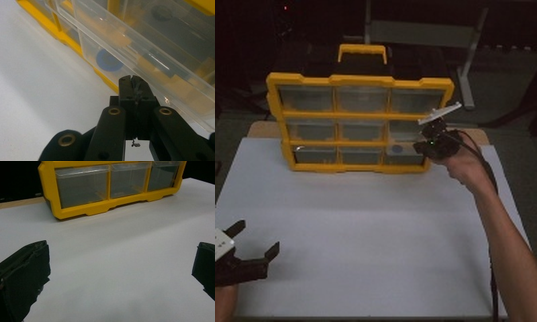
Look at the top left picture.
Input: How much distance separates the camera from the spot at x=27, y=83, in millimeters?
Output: 273 millimeters
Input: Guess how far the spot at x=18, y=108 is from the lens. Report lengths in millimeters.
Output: 255 millimeters
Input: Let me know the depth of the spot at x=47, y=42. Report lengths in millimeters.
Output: 309 millimeters
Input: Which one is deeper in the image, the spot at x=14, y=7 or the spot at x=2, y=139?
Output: the spot at x=14, y=7
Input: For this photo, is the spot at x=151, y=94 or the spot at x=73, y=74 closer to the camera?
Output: the spot at x=151, y=94
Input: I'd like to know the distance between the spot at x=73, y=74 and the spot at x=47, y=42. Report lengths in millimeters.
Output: 93 millimeters
